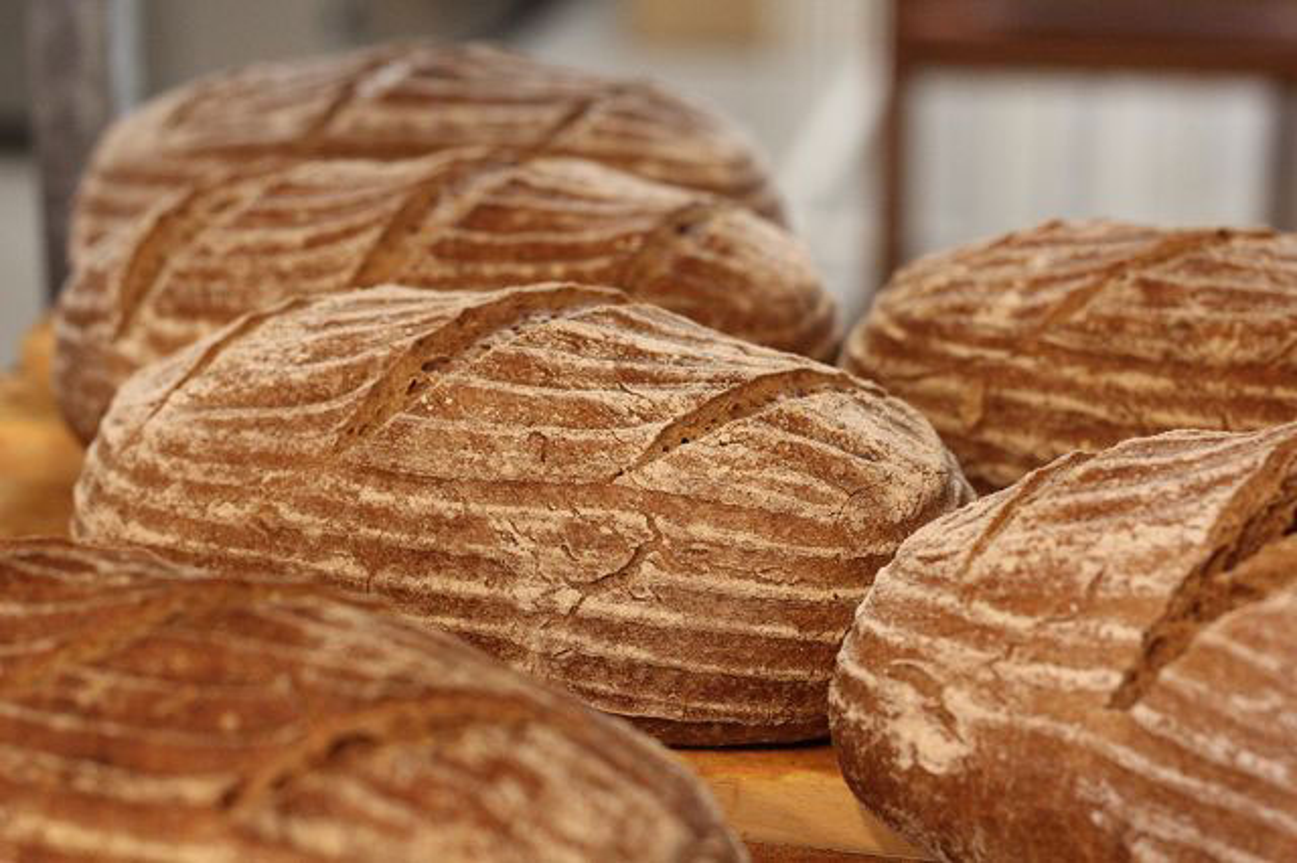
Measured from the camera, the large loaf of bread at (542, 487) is 98.9 centimetres away.
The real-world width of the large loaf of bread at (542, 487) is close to 12.0 centimetres.
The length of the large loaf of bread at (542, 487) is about 27.0 centimetres.
